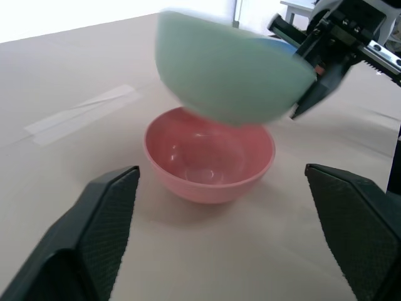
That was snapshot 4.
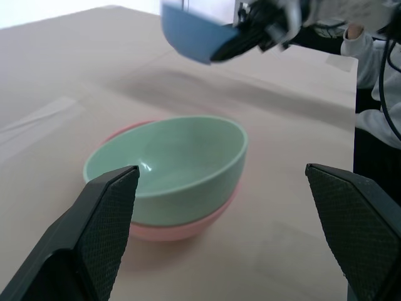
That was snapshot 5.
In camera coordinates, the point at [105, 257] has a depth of 0.068 m.
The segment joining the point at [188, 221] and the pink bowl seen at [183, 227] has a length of 0.008 m.
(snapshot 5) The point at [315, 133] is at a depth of 0.383 m.
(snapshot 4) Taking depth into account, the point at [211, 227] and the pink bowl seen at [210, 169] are 0.074 m apart.
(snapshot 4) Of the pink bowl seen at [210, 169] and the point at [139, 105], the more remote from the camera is the point at [139, 105].
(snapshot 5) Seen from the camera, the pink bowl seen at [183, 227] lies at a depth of 0.182 m.
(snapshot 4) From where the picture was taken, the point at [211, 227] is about 0.236 m away.
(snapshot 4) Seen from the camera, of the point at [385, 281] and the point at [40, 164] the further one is the point at [40, 164].
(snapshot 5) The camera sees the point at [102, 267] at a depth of 0.066 m.
